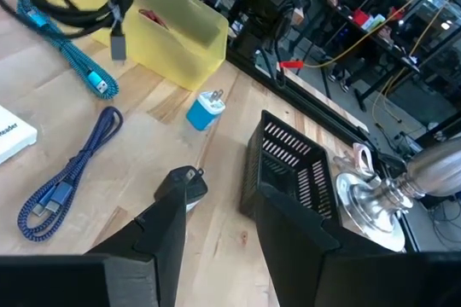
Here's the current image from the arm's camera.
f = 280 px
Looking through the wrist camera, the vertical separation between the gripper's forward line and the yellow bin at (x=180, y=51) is 5 cm up.
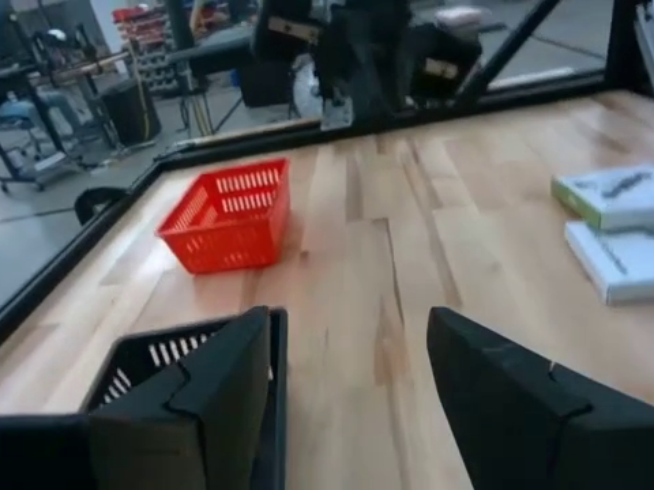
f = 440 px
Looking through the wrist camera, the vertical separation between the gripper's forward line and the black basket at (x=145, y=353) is 10 cm down.
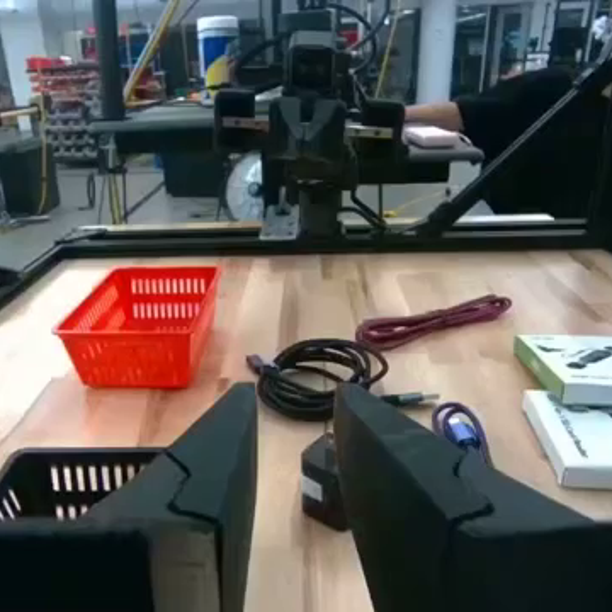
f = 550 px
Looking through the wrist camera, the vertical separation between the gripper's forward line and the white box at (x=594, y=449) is 12 cm down.
